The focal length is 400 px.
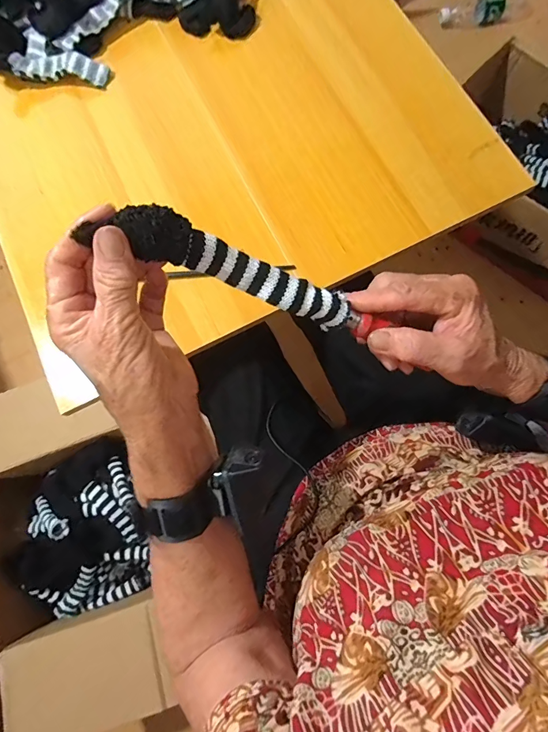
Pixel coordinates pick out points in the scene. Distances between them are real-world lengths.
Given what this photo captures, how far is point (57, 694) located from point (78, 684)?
2.9cm

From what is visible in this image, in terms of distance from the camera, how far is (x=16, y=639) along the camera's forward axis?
2.052 ft

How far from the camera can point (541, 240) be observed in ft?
2.666

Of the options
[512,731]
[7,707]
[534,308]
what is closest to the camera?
[512,731]

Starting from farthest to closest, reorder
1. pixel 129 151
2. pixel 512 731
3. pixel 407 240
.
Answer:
1. pixel 129 151
2. pixel 407 240
3. pixel 512 731

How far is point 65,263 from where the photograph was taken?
0.783ft

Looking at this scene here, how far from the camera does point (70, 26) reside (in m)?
0.529

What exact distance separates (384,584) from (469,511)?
0.264 ft

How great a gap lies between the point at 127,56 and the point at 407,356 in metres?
0.574

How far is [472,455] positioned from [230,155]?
1.438 feet

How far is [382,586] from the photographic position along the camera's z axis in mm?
260

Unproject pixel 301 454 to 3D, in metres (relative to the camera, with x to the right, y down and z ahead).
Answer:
(0.033, 0.109, 0.487)

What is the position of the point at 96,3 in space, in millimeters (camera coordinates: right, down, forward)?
(-238, -486, 535)

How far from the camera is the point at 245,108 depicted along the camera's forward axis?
0.512 meters

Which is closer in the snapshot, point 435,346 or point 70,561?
point 435,346

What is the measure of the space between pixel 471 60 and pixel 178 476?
1609 millimetres

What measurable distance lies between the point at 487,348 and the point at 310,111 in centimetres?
39.8

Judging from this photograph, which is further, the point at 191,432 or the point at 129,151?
the point at 129,151

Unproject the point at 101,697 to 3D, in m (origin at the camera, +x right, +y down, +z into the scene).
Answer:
(-0.274, 0.527, 0.637)

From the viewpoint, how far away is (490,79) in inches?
36.32

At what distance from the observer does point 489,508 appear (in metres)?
0.279

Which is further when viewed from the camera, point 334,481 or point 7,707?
point 7,707

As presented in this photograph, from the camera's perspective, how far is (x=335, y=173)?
1.574 feet
